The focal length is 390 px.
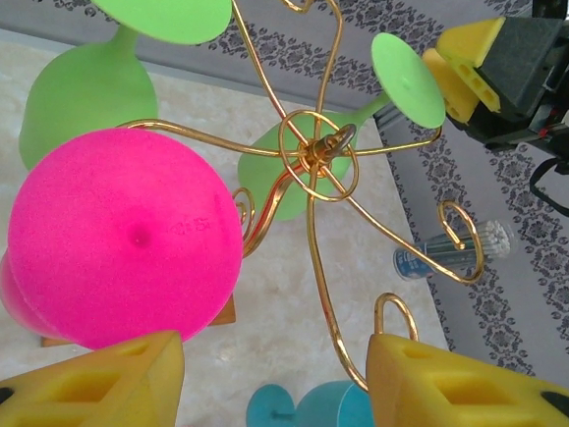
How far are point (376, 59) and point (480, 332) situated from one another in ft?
2.360

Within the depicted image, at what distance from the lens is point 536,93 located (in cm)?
24.8

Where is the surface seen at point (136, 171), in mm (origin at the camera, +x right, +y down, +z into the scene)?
(-50, -14, 130)

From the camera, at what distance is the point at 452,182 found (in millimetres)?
828

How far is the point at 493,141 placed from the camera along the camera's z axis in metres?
0.310

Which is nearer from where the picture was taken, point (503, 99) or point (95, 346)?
point (95, 346)

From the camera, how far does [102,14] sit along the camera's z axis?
1.618 ft

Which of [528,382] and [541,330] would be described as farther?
[541,330]

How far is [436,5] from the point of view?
24.86 inches

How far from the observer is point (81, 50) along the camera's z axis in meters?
0.205

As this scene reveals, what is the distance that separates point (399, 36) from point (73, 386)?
74.8 cm

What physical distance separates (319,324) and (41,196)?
0.524 metres

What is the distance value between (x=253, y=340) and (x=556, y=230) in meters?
0.562

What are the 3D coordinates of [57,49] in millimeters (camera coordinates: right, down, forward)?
(-300, -217, 495)

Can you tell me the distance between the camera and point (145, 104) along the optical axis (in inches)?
8.89

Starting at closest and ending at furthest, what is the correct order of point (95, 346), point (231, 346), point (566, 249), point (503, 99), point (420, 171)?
point (95, 346)
point (503, 99)
point (231, 346)
point (566, 249)
point (420, 171)

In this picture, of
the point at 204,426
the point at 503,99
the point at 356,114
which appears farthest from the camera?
the point at 204,426

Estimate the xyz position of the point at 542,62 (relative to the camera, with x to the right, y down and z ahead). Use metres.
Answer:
(0.162, -0.095, 0.244)

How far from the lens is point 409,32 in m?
0.684

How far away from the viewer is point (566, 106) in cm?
25.0

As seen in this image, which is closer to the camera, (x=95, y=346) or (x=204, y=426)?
(x=95, y=346)

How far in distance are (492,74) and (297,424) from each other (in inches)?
14.70

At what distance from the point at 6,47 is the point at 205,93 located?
0.266 m
